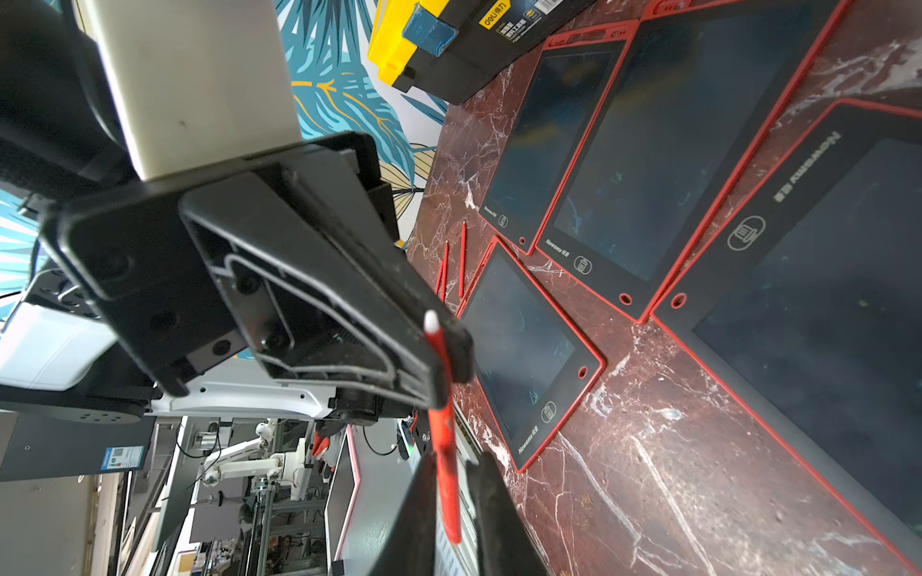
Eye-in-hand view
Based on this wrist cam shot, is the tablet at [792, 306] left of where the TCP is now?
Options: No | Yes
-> No
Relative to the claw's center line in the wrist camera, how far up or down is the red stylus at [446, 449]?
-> Up 0.7 cm
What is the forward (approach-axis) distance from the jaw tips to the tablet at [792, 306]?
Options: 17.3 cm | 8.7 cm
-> 8.7 cm
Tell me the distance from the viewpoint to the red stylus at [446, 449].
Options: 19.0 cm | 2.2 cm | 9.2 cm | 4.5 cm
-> 9.2 cm
